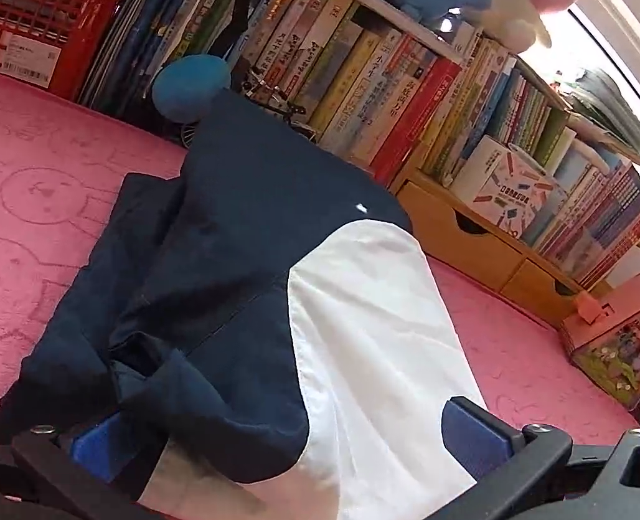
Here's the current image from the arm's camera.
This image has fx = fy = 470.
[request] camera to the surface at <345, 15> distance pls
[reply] 45.9 cm
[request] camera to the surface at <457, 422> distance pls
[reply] 11.9 cm
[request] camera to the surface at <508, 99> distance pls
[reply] 58.6 cm
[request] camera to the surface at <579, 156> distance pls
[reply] 61.2 cm
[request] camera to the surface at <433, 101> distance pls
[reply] 49.8 cm
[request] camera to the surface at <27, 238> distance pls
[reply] 21.4 cm
